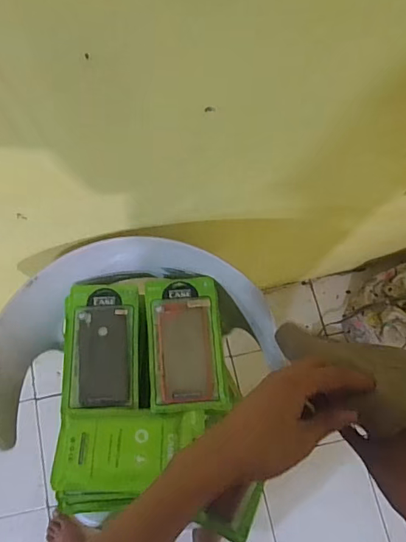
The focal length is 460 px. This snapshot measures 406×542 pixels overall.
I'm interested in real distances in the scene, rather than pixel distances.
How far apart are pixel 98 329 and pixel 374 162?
0.506 m

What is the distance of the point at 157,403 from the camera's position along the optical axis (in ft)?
2.226

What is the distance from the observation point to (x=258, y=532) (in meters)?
1.239

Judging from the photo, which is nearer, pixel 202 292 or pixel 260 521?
pixel 202 292

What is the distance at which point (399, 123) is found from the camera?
0.637m

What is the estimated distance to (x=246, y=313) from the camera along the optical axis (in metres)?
0.743

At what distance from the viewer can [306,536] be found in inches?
46.81

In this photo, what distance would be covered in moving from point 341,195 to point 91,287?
0.466 meters

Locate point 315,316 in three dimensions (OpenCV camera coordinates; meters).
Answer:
(0.335, 0.138, 1.378)

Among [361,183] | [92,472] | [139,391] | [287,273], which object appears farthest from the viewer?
[287,273]

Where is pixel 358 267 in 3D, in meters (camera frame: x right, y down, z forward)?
(0.467, -0.010, 1.389)

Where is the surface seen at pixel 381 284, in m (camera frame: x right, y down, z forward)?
(0.488, 0.036, 1.265)

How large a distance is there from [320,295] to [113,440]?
2.992ft

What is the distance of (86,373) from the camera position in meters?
0.704

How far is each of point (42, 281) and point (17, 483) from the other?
2.787ft

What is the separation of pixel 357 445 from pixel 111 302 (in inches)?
17.41

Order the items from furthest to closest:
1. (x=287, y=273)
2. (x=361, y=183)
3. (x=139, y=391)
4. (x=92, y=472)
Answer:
1. (x=287, y=273)
2. (x=361, y=183)
3. (x=139, y=391)
4. (x=92, y=472)

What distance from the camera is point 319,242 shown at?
1063 millimetres

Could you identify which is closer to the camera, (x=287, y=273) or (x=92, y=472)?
(x=92, y=472)

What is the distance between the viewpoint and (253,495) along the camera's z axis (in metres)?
0.795

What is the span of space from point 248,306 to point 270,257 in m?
0.425

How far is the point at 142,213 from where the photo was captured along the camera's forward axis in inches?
26.60

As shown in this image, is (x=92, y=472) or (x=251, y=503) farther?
(x=251, y=503)
